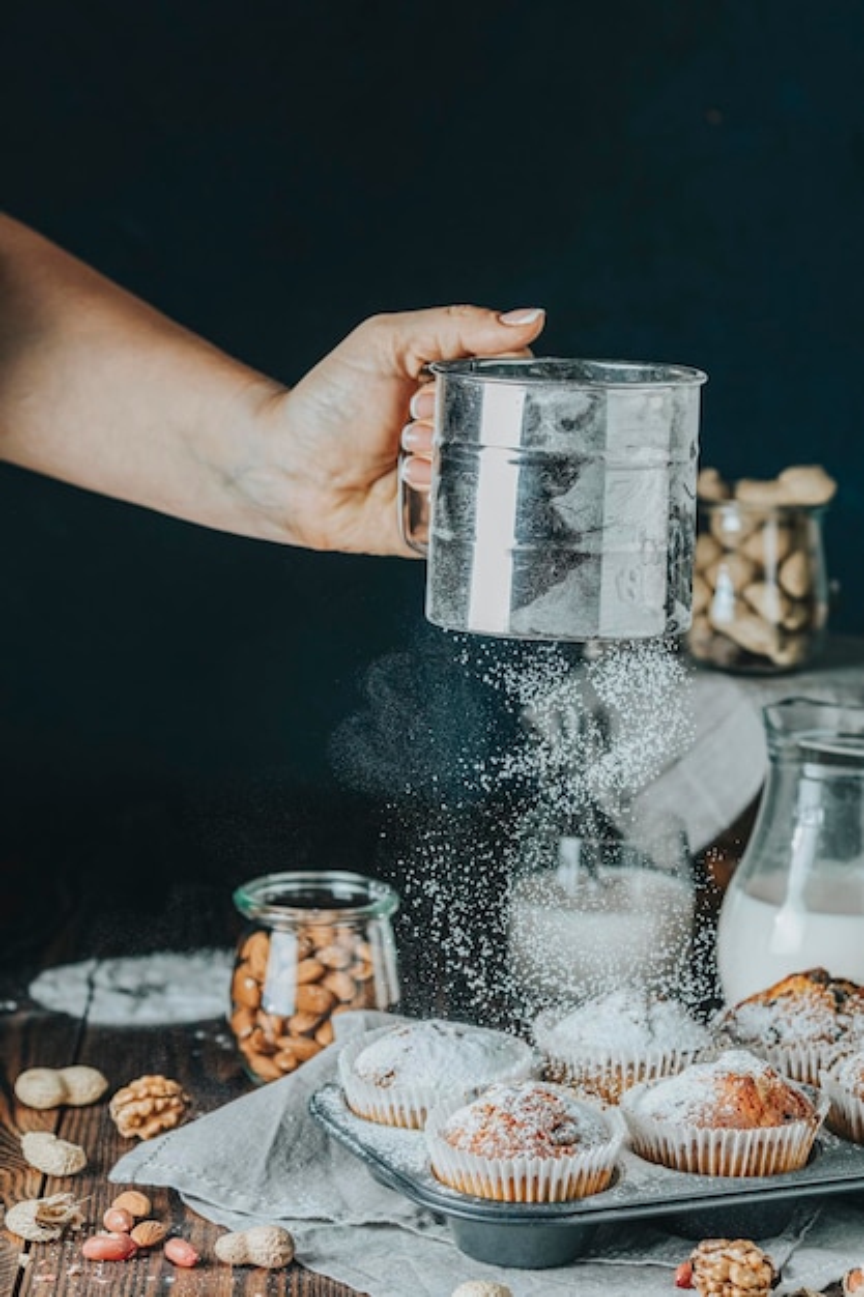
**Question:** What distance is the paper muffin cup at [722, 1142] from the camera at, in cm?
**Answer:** 119 centimetres.

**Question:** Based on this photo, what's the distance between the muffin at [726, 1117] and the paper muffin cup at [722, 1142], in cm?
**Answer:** 1 centimetre.

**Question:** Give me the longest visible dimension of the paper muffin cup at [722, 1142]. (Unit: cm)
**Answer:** 7 centimetres.

